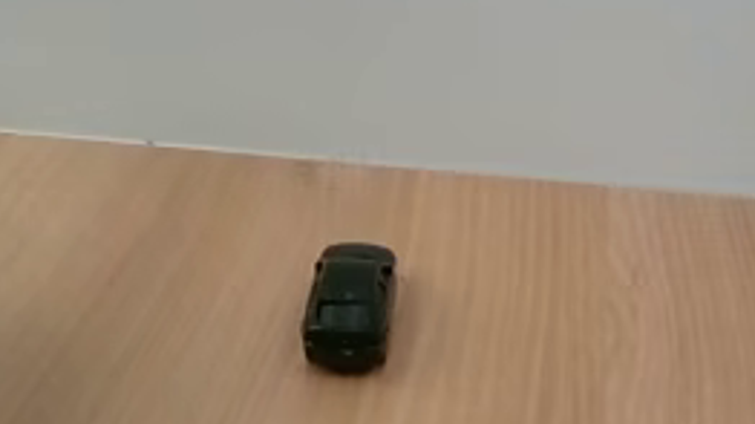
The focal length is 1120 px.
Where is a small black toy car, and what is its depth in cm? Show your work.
Position in the image: (353, 275)
Endpoints: (309, 301), (389, 312)
Size in pixels = sqrt((389 - 309)^2 + (312 - 301)^2) = 81 px
True size ≈ 2.7 cm
Depth = focal length * true size / size in pixels = 1120 * 2.7 / 81 = 37.3 cm
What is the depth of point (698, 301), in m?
0.415
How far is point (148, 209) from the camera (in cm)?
45.0
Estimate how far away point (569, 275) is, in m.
0.425
